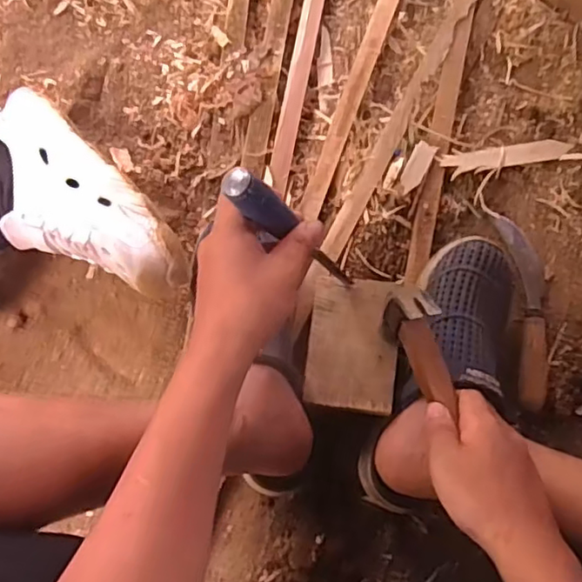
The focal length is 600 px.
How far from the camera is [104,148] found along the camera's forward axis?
67.5cm

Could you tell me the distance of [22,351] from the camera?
2.116 ft

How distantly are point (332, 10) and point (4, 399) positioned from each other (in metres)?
0.54

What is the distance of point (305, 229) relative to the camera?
428mm

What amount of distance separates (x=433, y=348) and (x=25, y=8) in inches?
23.77

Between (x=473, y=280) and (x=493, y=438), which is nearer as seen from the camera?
(x=493, y=438)

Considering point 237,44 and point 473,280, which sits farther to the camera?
point 237,44

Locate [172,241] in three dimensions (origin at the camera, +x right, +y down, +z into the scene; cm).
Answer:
(-10.3, -4.4, 52.2)

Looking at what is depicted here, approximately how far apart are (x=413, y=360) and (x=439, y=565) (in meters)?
0.23

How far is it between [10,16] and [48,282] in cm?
32.0

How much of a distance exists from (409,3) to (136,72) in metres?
0.33

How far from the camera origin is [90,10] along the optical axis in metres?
0.68

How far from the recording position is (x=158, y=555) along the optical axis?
31.7cm

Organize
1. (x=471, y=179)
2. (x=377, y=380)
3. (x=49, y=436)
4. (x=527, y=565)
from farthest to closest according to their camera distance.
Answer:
1. (x=471, y=179)
2. (x=377, y=380)
3. (x=49, y=436)
4. (x=527, y=565)

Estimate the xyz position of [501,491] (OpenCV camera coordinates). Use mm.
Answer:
(133, 125, 389)

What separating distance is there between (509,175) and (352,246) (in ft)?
0.64

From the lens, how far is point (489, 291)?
57.0 cm

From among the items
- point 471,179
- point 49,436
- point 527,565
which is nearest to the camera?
point 527,565

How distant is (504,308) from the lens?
1.932 ft

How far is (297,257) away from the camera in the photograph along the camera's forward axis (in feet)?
1.31

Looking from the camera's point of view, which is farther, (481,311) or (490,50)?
(490,50)

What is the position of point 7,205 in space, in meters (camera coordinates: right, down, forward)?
(-0.268, -0.082, 0.565)

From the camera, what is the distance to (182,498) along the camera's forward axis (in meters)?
0.33
